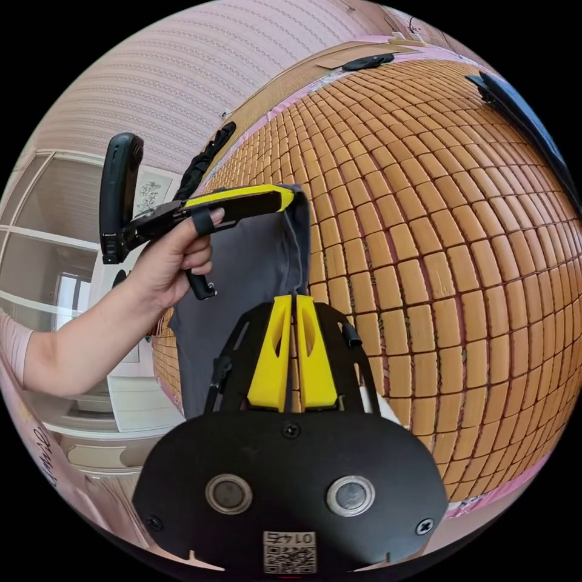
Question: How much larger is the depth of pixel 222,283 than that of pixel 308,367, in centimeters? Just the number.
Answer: 20

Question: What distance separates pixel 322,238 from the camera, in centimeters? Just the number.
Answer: 16

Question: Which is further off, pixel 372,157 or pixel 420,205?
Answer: pixel 372,157

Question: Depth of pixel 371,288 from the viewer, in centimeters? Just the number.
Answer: 13

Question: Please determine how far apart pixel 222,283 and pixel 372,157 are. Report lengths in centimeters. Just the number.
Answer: 28

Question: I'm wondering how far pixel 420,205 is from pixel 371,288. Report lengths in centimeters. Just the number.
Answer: 8

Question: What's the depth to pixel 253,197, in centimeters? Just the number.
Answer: 13

